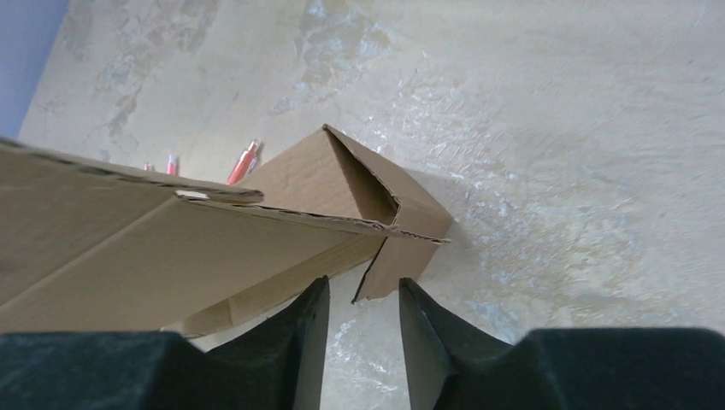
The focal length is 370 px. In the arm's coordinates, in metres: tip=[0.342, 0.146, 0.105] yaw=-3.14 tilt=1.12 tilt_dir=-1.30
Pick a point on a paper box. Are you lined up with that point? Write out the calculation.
Paper box: at (328, 178)
Going straight down, the gripper lands at: (437, 283)
Offset right in the picture: about -0.020 m
Offset up in the picture: about 0.044 m
Picture right, in the arm's axes = (cos(yaw), sin(yaw)) = (cos(-3.14), sin(-3.14)) = (-1.000, -0.002)
Picture up, in the arm's axes = (-sin(yaw), cos(yaw)) = (0.002, -1.000)
Move = offset right * picture right + offset up * picture up = -0.020 * (-1.000, -0.002) + 0.044 * (0.002, -1.000) = (0.020, -0.044) m
Goal = tip + move = (0.342, 0.146) + (0.020, -0.044) = (0.362, 0.102) m
Distance to move = sqrt(0.020^2 + (-0.044)^2) = 0.048 m
Lined up (within 0.02 m)? 0.048 >= 0.02, so no
